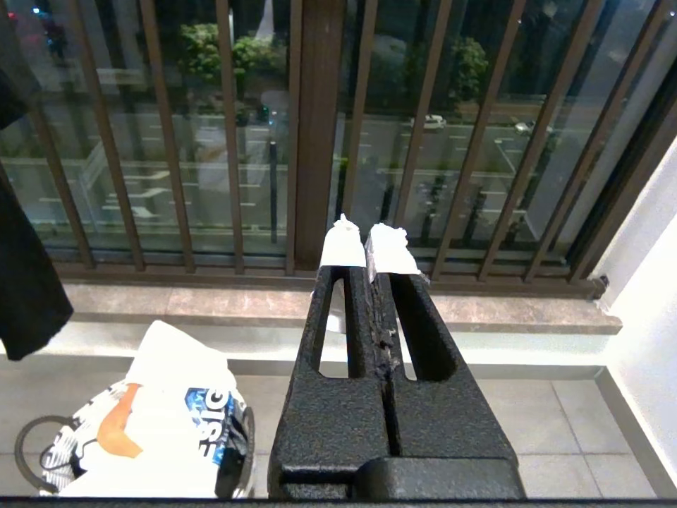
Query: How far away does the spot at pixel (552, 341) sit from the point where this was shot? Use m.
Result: I'd estimate 1.221 metres.
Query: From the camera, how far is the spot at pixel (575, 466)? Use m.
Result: About 1.142 metres from the camera.
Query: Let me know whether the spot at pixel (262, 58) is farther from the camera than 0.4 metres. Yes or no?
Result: Yes.
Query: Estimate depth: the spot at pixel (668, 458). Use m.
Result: It's roughly 1.085 metres from the lens.
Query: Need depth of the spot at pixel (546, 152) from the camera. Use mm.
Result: Roughly 986 millimetres from the viewpoint.
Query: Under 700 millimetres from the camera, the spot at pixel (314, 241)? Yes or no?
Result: No.
